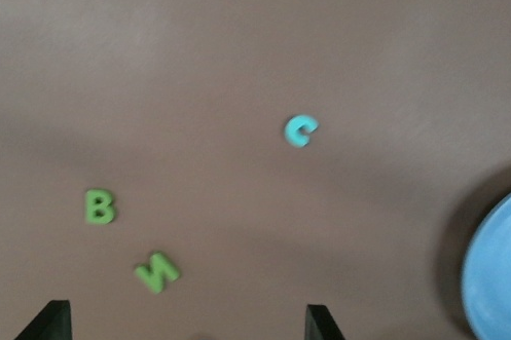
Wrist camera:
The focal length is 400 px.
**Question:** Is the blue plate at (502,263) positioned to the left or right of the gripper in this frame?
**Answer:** right

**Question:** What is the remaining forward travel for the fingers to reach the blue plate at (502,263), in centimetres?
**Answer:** about 19.3 cm

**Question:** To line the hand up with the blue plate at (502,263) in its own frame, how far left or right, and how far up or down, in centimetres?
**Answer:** right by 27.2 cm; down by 3.7 cm

